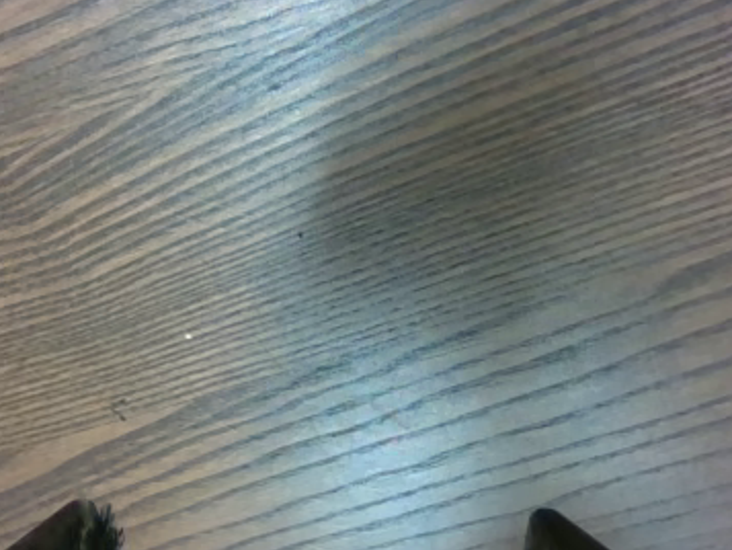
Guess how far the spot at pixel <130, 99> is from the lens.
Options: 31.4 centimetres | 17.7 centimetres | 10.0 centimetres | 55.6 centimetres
17.7 centimetres
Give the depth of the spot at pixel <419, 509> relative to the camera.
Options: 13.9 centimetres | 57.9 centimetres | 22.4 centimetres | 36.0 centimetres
22.4 centimetres
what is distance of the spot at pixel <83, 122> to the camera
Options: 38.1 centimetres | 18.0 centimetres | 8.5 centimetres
18.0 centimetres
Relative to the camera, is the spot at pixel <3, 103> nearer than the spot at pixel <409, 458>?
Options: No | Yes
Yes
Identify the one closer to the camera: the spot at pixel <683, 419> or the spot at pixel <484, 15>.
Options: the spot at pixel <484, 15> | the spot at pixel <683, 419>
the spot at pixel <484, 15>
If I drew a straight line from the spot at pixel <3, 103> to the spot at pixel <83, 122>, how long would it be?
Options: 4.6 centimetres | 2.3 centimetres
2.3 centimetres
